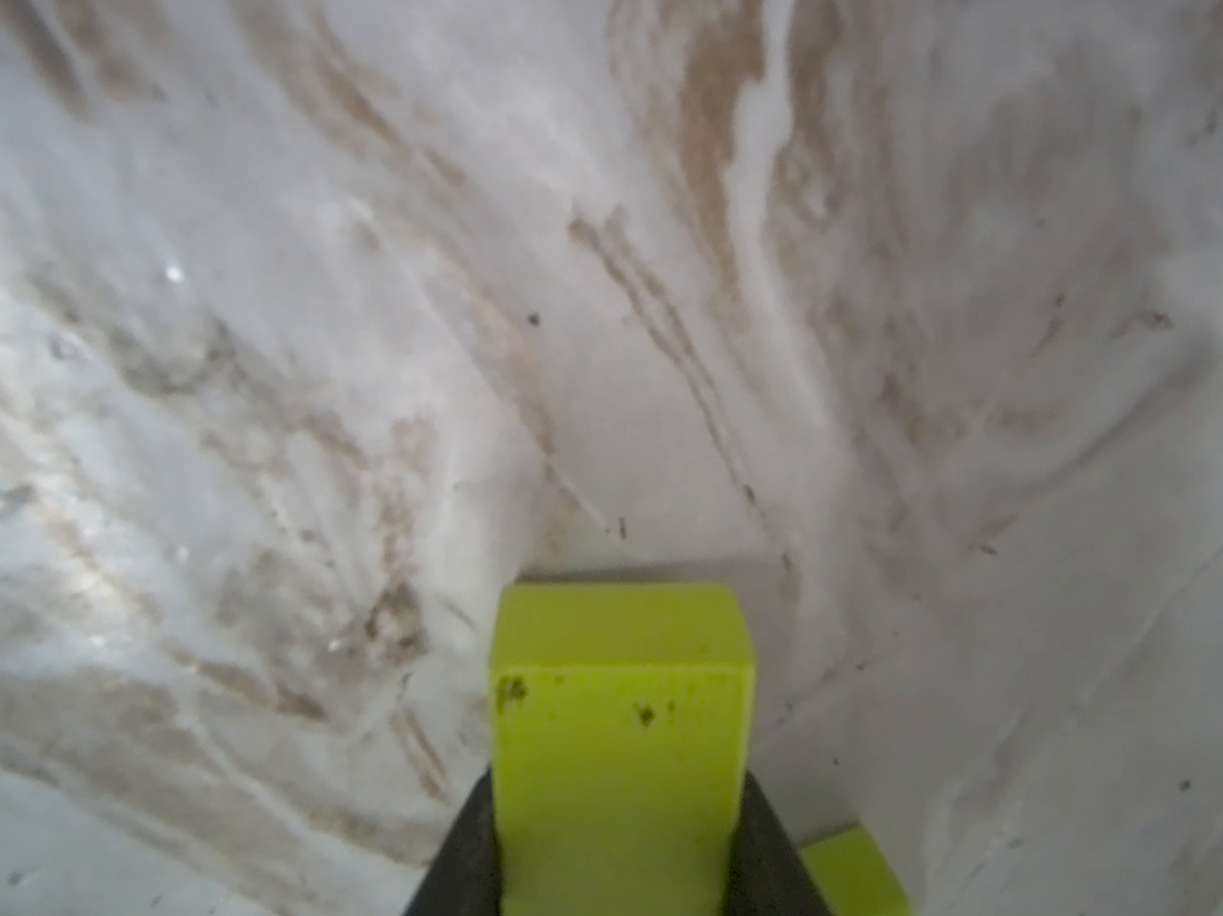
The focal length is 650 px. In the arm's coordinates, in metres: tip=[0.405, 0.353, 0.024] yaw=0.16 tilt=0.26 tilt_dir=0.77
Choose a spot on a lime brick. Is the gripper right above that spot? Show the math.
Lime brick: at (623, 748)
Going straight down, the gripper lands at: (621, 807)
Offset right in the image ≈ -0.002 m
Offset up in the image ≈ 0.024 m
Image right, in the arm's axes = (cos(yaw), sin(yaw)) = (cos(0.16), sin(0.16)) = (0.987, 0.159)
Image up, in the arm's axes = (-sin(yaw), cos(yaw)) = (-0.159, 0.987)
Move = offset right × image right + offset up × image up = -0.002 × (0.987, 0.159) + 0.024 × (-0.159, 0.987) = (-0.006, 0.023) m
New position = tip + move = (0.405, 0.353) + (-0.006, 0.023) = (0.399, 0.376) m
Distance to move = √((-0.006)² + 0.023²) = 0.024 m
Lined up (within 0.02 m)? 0.024 ≥ 0.02, so no
